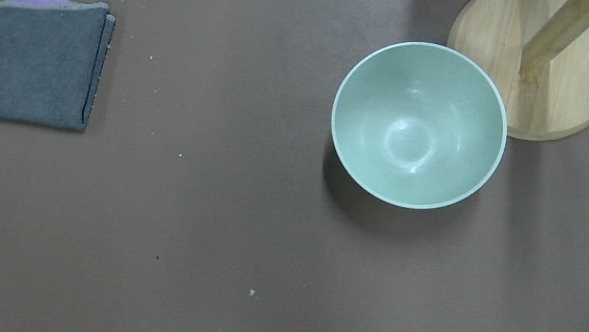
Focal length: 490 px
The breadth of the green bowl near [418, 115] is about 13.5 centimeters.
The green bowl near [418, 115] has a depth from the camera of 42.7 centimeters.
